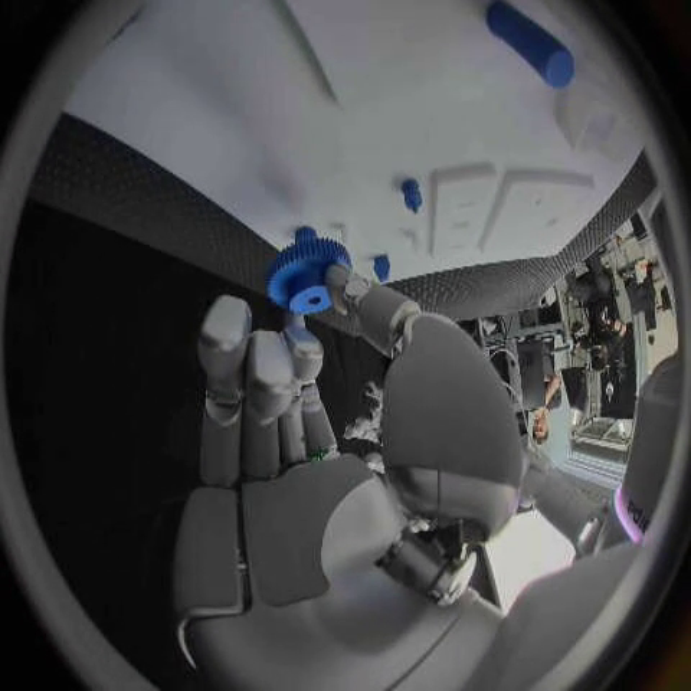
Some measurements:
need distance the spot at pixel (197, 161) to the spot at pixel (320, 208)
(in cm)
approx. 10.2 cm
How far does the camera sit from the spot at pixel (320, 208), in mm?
approx. 152 mm
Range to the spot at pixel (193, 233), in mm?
approx. 152 mm
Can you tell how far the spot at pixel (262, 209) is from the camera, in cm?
approx. 14.4 cm
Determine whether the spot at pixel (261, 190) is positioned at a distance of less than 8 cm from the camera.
nope
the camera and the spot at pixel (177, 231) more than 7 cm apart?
yep
